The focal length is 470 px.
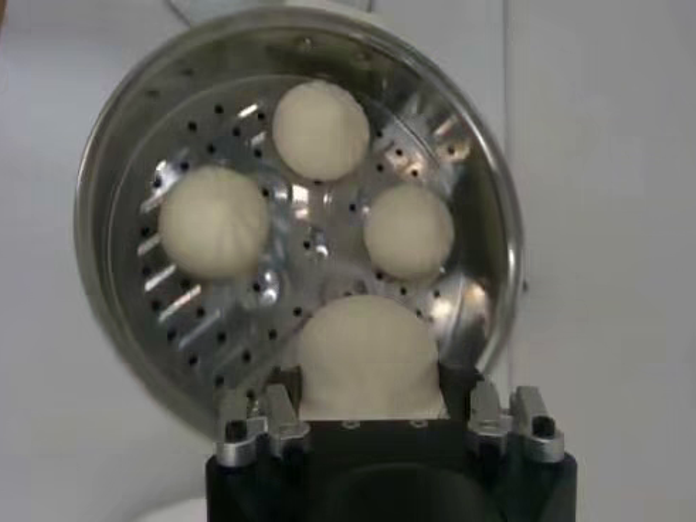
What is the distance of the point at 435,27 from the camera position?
0.62 metres

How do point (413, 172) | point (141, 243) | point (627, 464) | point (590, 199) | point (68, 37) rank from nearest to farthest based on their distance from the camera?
point (141, 243) < point (413, 172) < point (68, 37) < point (627, 464) < point (590, 199)

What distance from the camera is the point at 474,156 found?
1.177ft

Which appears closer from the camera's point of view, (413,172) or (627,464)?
(413,172)

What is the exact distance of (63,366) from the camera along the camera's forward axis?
0.42 meters

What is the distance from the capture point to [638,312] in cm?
59.8

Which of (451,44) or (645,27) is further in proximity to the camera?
(645,27)

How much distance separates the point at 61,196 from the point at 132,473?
266mm

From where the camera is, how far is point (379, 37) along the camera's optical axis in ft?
1.11

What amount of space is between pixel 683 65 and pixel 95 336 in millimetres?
877

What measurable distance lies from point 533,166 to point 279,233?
0.40m

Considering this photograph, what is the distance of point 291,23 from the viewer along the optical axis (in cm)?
32.1

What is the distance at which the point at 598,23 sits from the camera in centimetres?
68.1

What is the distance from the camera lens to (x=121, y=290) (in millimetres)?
308

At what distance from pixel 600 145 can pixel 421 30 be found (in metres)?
0.29

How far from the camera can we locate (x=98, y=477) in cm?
41.5

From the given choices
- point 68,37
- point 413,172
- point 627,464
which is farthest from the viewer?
point 627,464

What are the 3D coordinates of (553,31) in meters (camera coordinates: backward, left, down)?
(-0.653, -0.288, -0.320)

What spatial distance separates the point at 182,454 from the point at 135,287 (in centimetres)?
20.6

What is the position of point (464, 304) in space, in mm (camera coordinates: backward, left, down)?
(-357, -89, 33)

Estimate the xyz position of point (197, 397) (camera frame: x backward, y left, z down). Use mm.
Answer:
(-315, 101, 92)

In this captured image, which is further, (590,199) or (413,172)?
(590,199)

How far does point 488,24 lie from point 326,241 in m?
0.47
